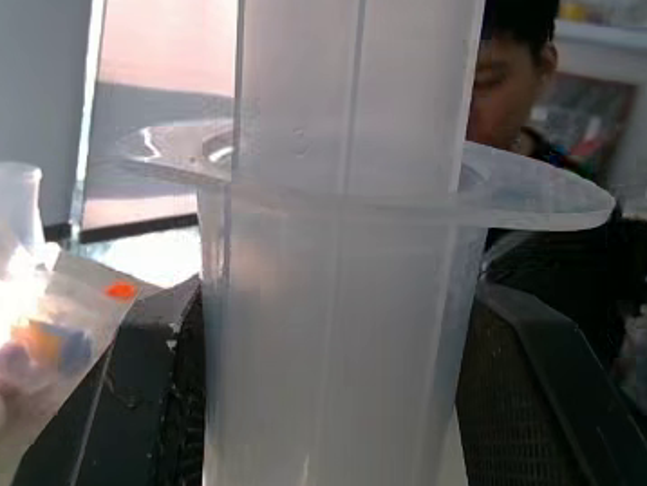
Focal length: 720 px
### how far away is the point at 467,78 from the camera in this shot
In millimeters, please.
81 mm

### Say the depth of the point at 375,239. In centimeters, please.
8.0 cm

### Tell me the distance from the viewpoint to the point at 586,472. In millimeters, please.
63 mm

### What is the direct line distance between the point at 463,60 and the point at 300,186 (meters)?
0.023 m

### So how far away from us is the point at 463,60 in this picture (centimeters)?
8.0 cm

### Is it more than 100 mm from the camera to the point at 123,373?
no

